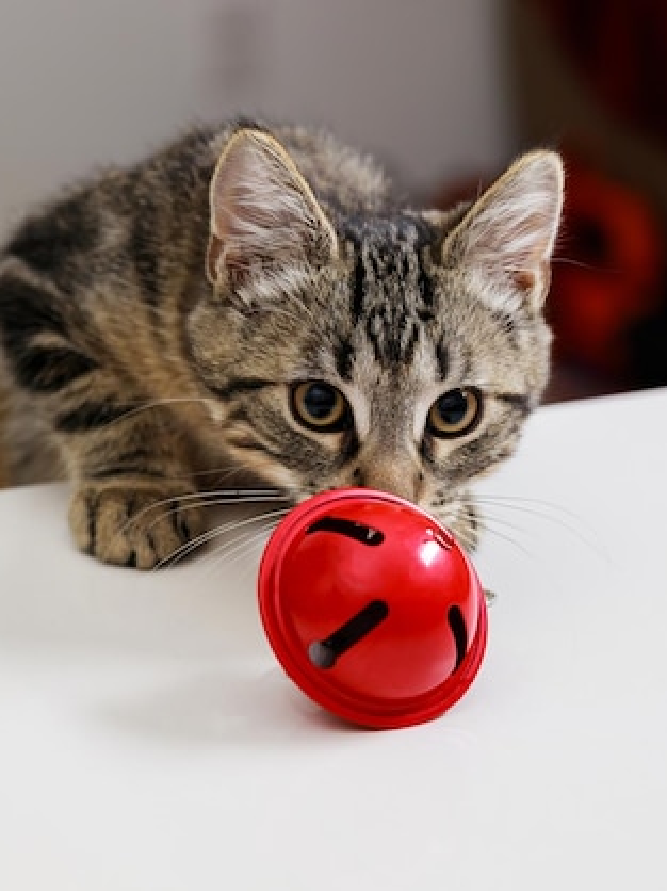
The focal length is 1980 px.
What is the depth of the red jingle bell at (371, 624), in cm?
39.5
